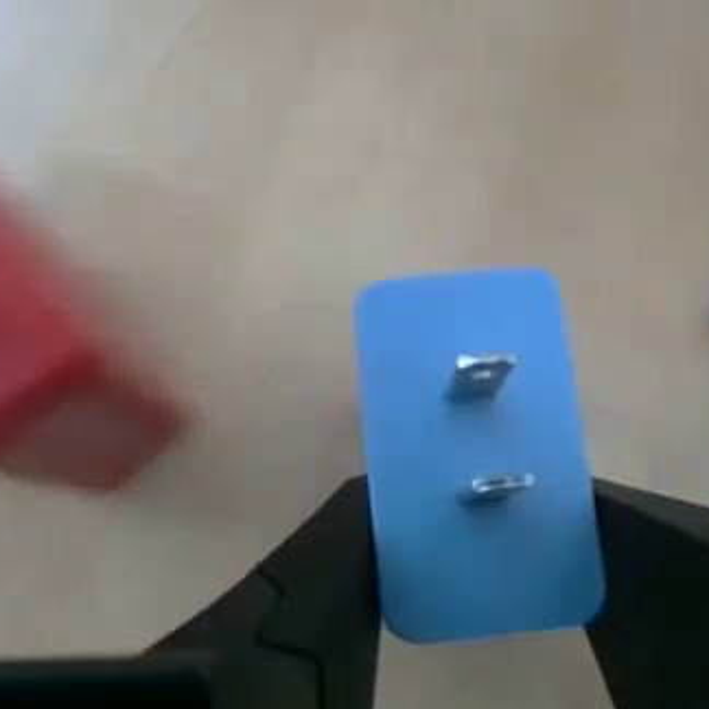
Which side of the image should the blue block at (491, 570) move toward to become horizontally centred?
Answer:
left
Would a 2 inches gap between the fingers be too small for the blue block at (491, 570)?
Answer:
no
